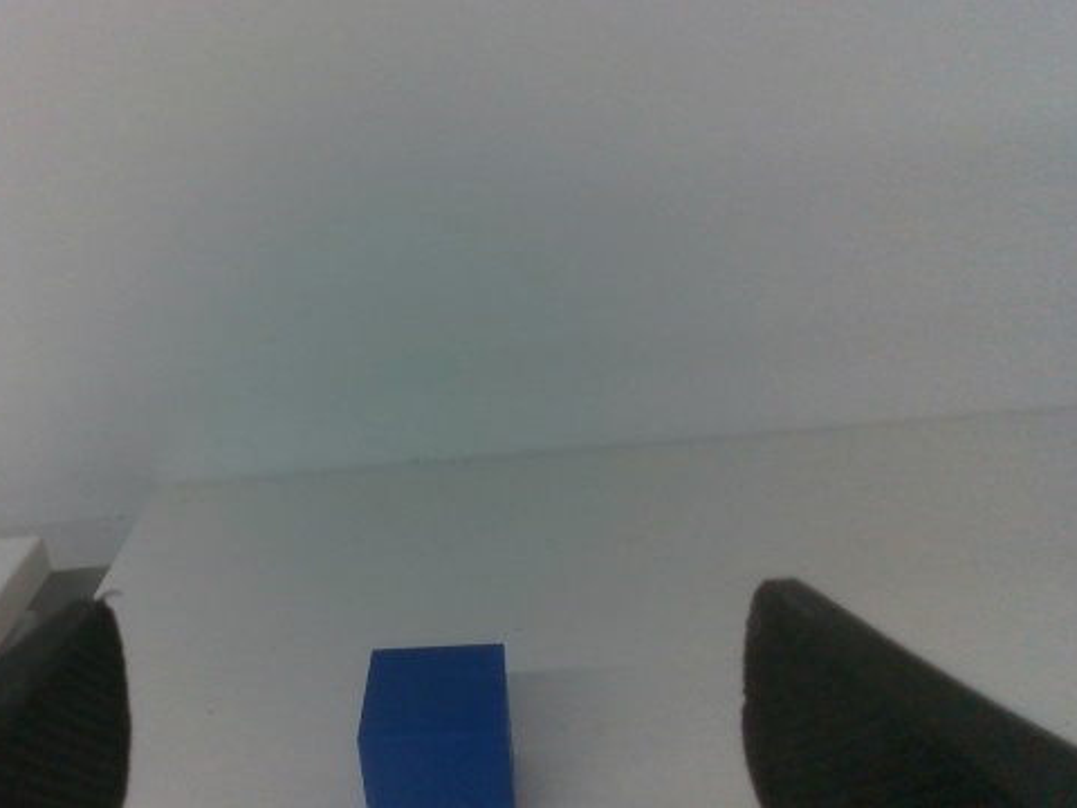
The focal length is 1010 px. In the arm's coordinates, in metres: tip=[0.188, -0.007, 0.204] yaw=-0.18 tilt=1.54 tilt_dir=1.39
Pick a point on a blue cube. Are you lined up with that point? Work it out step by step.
Blue cube: pixel (438, 723)
Where the gripper would land if lowered straight down: below the image
Error right in the image: about -0.001 m
Error up in the image: about 0.175 m
Image right, in the arm's axes = (cos(yaw), sin(yaw)) = (cos(-0.18), sin(-0.18)) = (0.984, -0.179)
Image up, in the arm's axes = (-sin(yaw), cos(yaw)) = (0.179, 0.984)
Move = error right * image right + error up * image up = -0.001 * (0.984, -0.179) + 0.175 * (0.179, 0.984) = (0.030, 0.172) m
Target = tip + move = (0.188, -0.007) + (0.030, 0.172) = (0.218, 0.165) m
Length of the move = sqrt(0.030^2 + 0.172^2) = 0.175 m
Lined up (within 0.02 m)? 0.175 >= 0.02, so no
